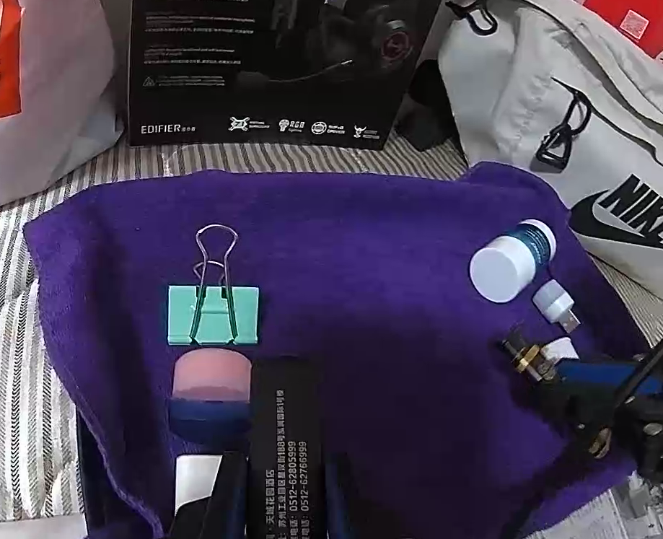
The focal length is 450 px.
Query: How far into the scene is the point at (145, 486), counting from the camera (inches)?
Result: Its depth is about 5.1 inches.
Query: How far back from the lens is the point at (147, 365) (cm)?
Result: Maybe 17.9 centimetres.
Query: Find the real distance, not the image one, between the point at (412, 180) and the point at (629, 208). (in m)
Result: About 0.210 metres, straight-line.
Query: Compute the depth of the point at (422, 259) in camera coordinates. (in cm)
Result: About 27.9 centimetres.
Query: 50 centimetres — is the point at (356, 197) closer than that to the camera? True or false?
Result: true
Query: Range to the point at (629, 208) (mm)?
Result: It's 322 millimetres away.
